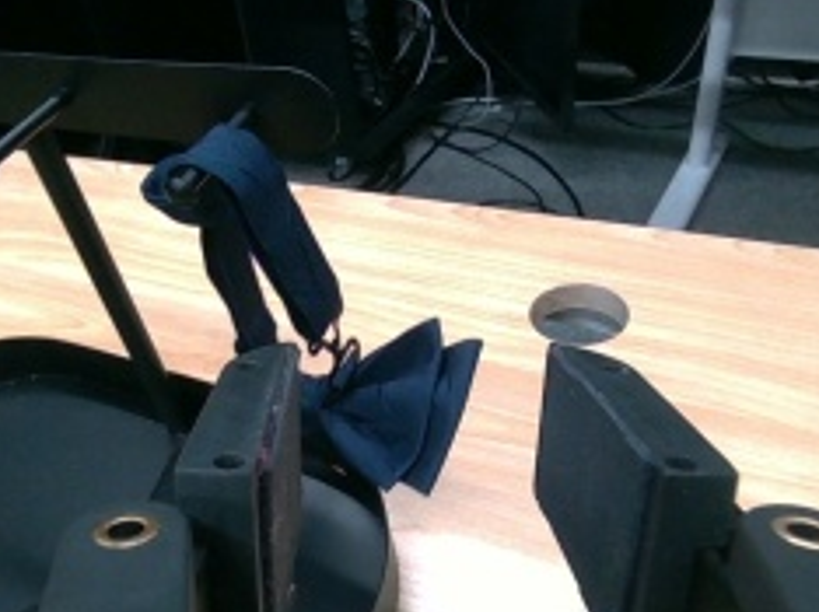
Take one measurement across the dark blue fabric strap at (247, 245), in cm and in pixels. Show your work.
Actual size ≈ 3.2 cm
Opposite edges: (208, 271), (300, 213)
Apparent size = √((300 − 208)² + (271 − 213)²) = 109 px
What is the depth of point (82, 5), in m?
1.431
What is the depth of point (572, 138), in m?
1.783
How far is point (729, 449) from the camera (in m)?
0.319
